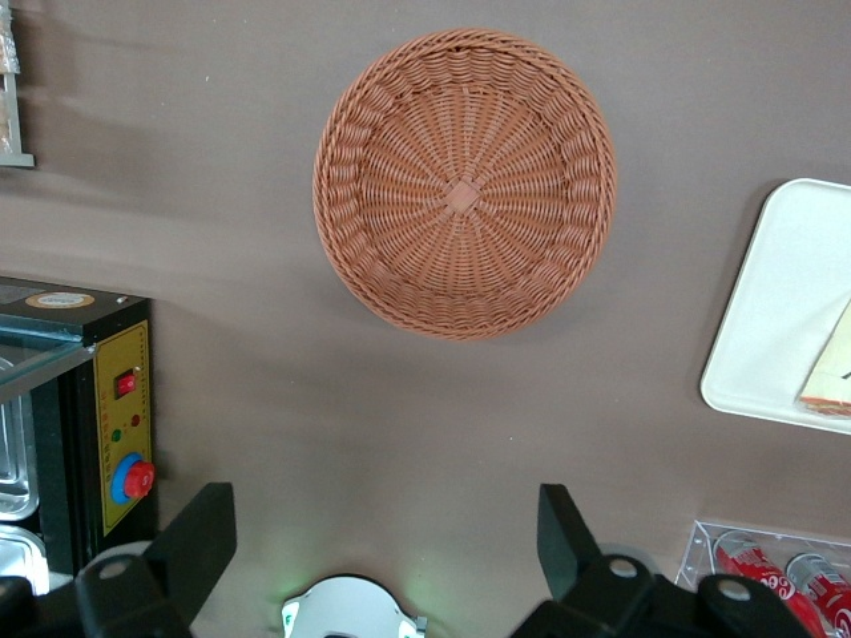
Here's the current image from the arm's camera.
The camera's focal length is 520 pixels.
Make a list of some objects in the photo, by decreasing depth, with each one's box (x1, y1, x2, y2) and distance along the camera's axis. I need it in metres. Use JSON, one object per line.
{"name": "clear plastic container", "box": [675, 521, 851, 638], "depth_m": 0.662}
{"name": "red soda can", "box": [714, 530, 827, 638], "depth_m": 0.622}
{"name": "white tray", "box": [701, 179, 851, 433], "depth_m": 0.558}
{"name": "round wicker basket", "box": [314, 29, 616, 340], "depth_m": 0.536}
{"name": "black yellow machine", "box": [0, 278, 157, 593], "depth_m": 0.526}

